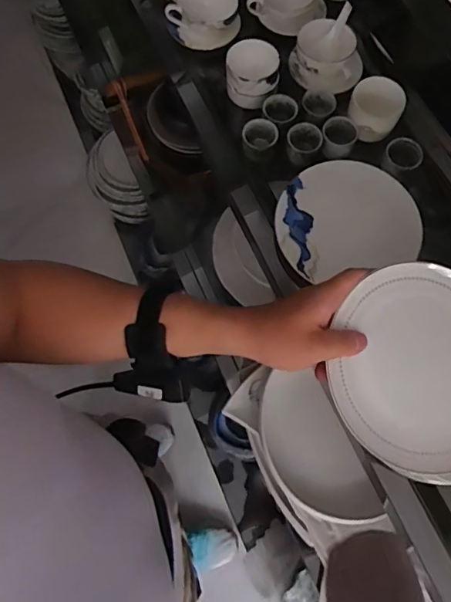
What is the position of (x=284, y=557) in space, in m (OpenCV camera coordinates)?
(0.129, 0.528, 1.130)

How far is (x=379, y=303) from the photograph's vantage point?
480mm

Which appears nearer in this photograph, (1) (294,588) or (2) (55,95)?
(1) (294,588)

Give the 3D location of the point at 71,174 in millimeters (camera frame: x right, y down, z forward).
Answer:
(-615, -511, 1988)

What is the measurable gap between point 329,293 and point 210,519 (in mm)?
1209

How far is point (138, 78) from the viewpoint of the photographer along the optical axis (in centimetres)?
90.2

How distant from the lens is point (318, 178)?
2.202 feet

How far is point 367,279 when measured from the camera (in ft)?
1.550

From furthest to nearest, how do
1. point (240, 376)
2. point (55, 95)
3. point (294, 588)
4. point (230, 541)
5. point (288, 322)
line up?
1. point (55, 95)
2. point (230, 541)
3. point (294, 588)
4. point (240, 376)
5. point (288, 322)

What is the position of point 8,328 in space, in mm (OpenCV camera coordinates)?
(-181, 20, 441)

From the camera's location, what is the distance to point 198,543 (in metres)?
1.382

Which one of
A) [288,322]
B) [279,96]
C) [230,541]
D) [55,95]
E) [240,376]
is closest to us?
[288,322]

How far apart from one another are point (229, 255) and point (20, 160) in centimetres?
143.7

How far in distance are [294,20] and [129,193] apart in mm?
914

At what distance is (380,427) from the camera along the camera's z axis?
46.1cm

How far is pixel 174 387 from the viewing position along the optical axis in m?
0.489

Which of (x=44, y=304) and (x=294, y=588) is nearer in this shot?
(x=44, y=304)

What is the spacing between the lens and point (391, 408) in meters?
0.469

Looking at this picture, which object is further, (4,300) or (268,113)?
(268,113)

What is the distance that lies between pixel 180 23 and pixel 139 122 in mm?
370

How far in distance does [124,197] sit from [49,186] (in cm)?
63.9

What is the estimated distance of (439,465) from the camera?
1.488 feet

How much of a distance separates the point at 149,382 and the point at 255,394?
1.114 ft
